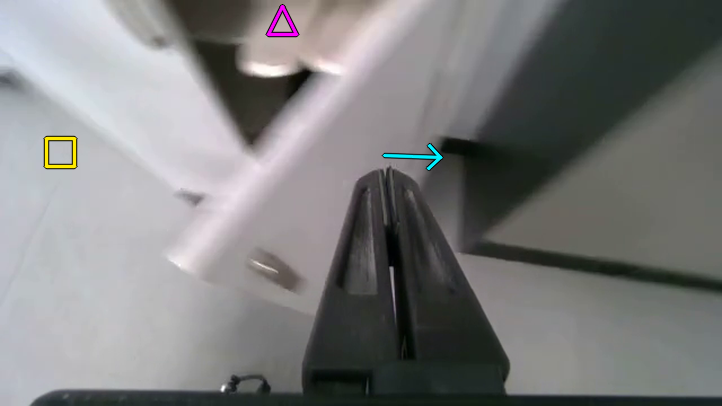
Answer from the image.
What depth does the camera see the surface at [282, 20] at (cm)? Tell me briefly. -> Approximately 43.8 centimetres.
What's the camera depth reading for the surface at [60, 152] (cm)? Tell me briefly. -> It's about 98.6 centimetres away.
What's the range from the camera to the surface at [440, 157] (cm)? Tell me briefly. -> The camera is 104.5 centimetres from the surface at [440, 157].
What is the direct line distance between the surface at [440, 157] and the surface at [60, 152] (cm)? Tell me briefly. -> The distance is about 103.4 centimetres.
